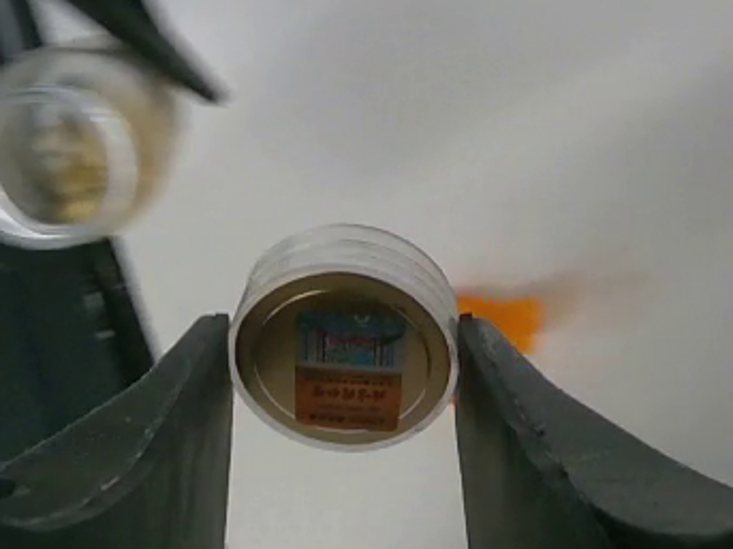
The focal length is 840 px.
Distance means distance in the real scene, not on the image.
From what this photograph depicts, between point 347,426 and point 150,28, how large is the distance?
0.465 feet

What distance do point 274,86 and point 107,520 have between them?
1.658 feet

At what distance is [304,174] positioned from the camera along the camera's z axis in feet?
1.727

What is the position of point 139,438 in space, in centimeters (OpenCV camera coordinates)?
(-2.4, 1.8, 9.0)

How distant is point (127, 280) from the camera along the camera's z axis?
559 mm

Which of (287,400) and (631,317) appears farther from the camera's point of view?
(631,317)

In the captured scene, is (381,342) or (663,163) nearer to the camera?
(381,342)

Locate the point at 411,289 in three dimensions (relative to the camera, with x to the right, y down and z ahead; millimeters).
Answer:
(7, 2, 138)

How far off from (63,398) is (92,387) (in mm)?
25

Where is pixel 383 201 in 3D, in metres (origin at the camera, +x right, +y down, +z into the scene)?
(0.010, -0.044, 0.503)

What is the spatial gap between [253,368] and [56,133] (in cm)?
9.9

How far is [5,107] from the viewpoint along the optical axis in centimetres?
20.1

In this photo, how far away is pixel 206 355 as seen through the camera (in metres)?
0.121

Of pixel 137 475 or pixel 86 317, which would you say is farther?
pixel 86 317

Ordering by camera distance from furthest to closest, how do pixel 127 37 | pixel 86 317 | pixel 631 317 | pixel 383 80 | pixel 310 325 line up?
pixel 86 317 → pixel 383 80 → pixel 631 317 → pixel 127 37 → pixel 310 325

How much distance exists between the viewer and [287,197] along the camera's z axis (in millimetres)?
527

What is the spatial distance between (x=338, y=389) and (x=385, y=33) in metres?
0.420

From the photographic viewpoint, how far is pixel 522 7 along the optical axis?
0.496 m

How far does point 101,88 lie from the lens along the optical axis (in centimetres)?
21.2

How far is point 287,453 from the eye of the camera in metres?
0.492

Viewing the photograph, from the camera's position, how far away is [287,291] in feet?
0.449

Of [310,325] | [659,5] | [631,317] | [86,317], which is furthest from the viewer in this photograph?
[86,317]

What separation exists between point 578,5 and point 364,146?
15.1cm
